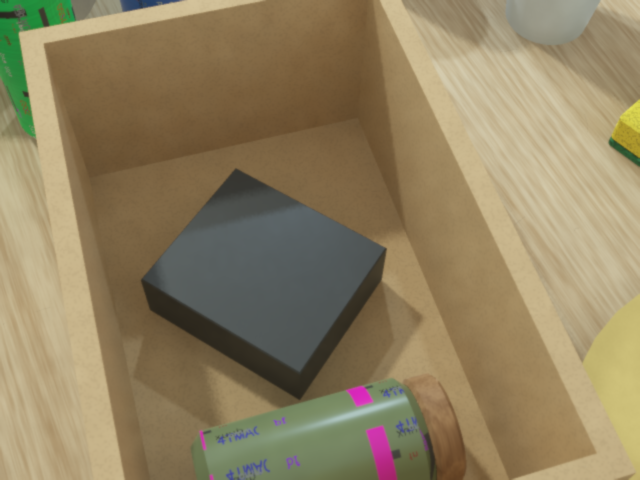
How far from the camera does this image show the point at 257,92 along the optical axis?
528 millimetres

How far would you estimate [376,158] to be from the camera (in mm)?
557

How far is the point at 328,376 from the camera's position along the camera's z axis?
48.0 centimetres

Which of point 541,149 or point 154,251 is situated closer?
point 154,251

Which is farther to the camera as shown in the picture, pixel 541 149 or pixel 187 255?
pixel 541 149

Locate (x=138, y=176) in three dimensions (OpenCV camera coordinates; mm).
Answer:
(-114, -40, 549)

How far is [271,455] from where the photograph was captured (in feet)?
1.294

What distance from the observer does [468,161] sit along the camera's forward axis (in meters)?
0.414

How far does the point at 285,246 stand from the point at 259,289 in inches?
1.19

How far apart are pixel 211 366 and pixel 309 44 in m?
0.193

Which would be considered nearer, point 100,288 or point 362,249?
point 100,288

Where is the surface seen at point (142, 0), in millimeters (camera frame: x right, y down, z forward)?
(-116, -157, 572)

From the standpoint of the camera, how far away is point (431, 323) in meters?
0.499

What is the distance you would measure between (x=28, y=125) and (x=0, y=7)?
10.3cm

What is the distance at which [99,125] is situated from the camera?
0.512m

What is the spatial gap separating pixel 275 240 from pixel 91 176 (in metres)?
0.141

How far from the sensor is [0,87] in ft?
1.935

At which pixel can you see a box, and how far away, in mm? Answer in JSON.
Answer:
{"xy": [265, 281], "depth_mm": 469}
